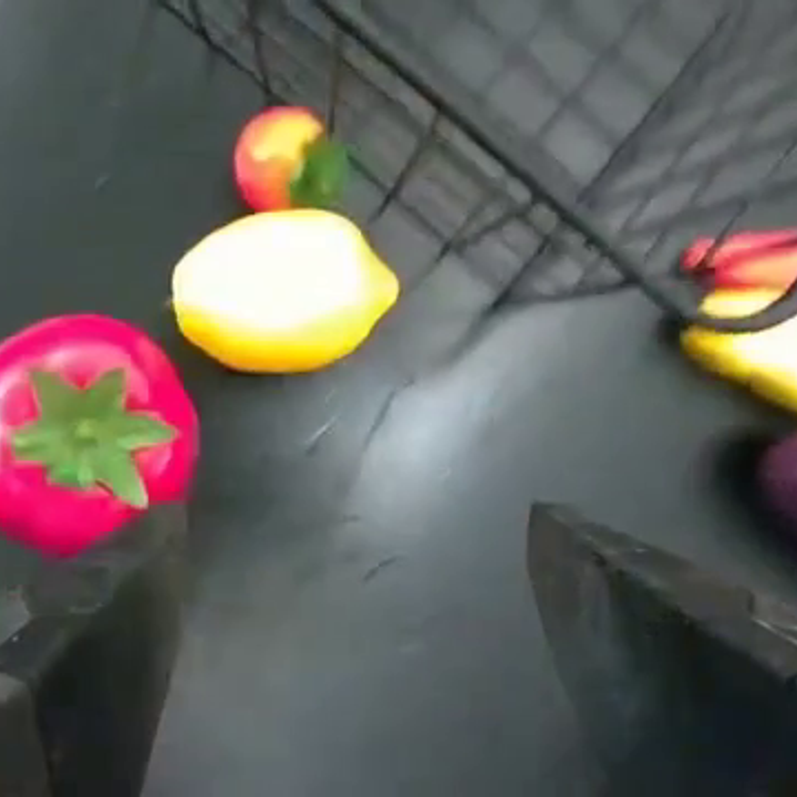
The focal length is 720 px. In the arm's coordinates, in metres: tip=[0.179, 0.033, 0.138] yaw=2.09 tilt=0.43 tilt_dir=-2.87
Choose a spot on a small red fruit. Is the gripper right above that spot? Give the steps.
Small red fruit: at (288, 153)
Spot straight below the gripper: (282, 487)
Error right in the picture: about -0.001 m
Error up in the picture: about 0.108 m
Picture right, in the arm's axes = (cos(yaw), sin(yaw)) = (cos(2.09), sin(2.09)) = (-0.496, 0.868)
Picture up, in the arm's axes = (-sin(yaw), cos(yaw)) = (-0.868, -0.496)
Move = error right * picture right + error up * picture up = -0.001 * (-0.496, 0.868) + 0.108 * (-0.868, -0.496) = (-0.093, -0.054) m
New position = tip + move = (0.179, 0.033) + (-0.093, -0.054) = (0.086, -0.021) m
Length of the move = sqrt((-0.093)^2 + (-0.054)^2) = 0.108 m
Lined up (within 0.02 m)? 0.108 >= 0.02, so no
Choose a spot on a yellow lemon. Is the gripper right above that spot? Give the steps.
Yellow lemon: at (284, 288)
Spot straight below the gripper: (282, 487)
Error right in the picture: about -0.003 m
Error up in the picture: about 0.061 m
Picture right, in the arm's axes = (cos(yaw), sin(yaw)) = (cos(2.09), sin(2.09)) = (-0.496, 0.868)
Picture up, in the arm's axes = (-sin(yaw), cos(yaw)) = (-0.868, -0.496)
Move = error right * picture right + error up * picture up = -0.003 * (-0.496, 0.868) + 0.061 * (-0.868, -0.496) = (-0.051, -0.033) m
New position = tip + move = (0.179, 0.033) + (-0.051, -0.033) = (0.128, 0.000) m
Length of the move = sqrt((-0.051)^2 + (-0.033)^2) = 0.061 m
Lined up (within 0.02 m)? 0.061 >= 0.02, so no
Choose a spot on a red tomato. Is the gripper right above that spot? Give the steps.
Red tomato: at (74, 428)
Spot straight below the gripper: (282, 487)
Error right in the picture: about -0.060 m
Error up in the picture: about 0.019 m
Picture right, in the arm's axes = (cos(yaw), sin(yaw)) = (cos(2.09), sin(2.09)) = (-0.496, 0.868)
Picture up, in the arm's axes = (-sin(yaw), cos(yaw)) = (-0.868, -0.496)
Move = error right * picture right + error up * picture up = -0.060 * (-0.496, 0.868) + 0.019 * (-0.868, -0.496) = (0.013, -0.062) m
New position = tip + move = (0.179, 0.033) + (0.013, -0.062) = (0.192, -0.029) m
Length of the move = sqrt(0.013^2 + (-0.062)^2) = 0.063 m
Lined up (within 0.02 m)? 0.063 >= 0.02, so no
